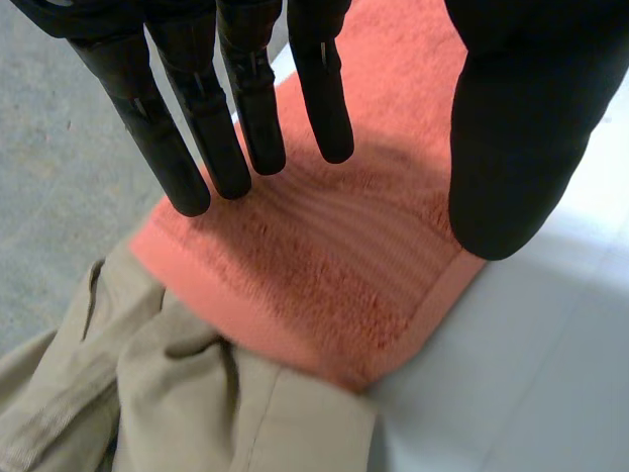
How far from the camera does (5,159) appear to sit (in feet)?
1.552

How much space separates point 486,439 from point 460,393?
14 mm

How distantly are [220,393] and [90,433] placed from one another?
5.4 cm

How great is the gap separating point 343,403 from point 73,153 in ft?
1.708

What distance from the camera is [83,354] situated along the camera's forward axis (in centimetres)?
18.1

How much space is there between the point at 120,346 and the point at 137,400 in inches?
1.78

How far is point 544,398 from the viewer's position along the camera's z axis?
0.099 metres

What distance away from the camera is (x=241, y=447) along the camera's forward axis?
0.437ft

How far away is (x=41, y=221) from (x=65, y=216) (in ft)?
0.087

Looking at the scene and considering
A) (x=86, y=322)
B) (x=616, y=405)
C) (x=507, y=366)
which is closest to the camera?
(x=616, y=405)

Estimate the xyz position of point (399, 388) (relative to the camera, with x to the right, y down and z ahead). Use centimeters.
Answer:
(2.7, 4.9, 12.6)

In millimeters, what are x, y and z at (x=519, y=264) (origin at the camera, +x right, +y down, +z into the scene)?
(64, 9, 124)

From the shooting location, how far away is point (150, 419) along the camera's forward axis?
14.3cm

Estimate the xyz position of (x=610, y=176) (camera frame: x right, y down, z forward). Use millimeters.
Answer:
(90, -18, 120)

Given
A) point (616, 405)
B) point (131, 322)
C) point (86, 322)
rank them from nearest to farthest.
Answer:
point (616, 405), point (131, 322), point (86, 322)

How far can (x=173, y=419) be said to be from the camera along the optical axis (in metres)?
0.143

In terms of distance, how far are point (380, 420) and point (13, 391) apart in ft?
1.033

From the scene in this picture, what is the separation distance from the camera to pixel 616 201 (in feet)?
0.377

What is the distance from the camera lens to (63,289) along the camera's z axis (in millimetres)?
530

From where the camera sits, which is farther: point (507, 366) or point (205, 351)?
point (205, 351)

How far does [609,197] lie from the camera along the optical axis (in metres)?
0.117

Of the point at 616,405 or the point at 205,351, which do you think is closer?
the point at 616,405

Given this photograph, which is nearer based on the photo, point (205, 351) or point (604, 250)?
point (604, 250)
